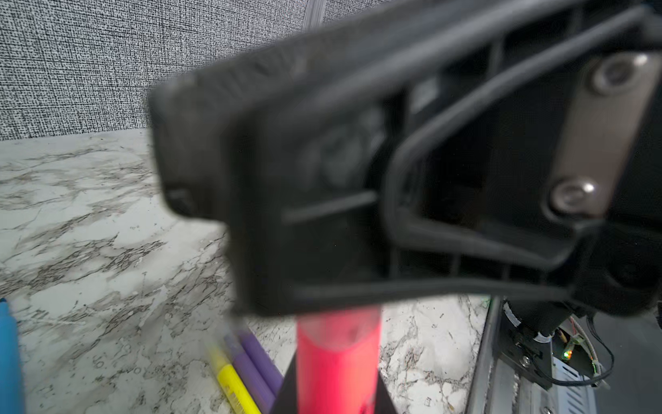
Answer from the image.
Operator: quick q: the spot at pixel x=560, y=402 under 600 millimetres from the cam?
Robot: Yes
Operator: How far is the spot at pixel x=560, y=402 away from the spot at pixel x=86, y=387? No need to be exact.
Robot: 497 millimetres
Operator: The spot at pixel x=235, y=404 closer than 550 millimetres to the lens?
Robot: Yes
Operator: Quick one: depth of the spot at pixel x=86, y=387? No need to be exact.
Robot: 217 millimetres
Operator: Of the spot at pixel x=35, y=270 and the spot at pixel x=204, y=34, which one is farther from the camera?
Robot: The spot at pixel x=204, y=34
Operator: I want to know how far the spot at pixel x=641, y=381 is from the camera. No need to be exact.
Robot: 399 millimetres
